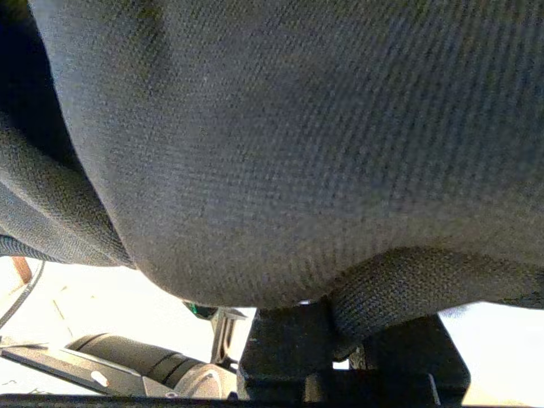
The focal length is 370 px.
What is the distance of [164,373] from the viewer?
0.40 meters

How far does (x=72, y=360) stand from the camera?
0.40 meters

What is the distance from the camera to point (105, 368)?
40.0 centimetres

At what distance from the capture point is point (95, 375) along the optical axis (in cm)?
39.0
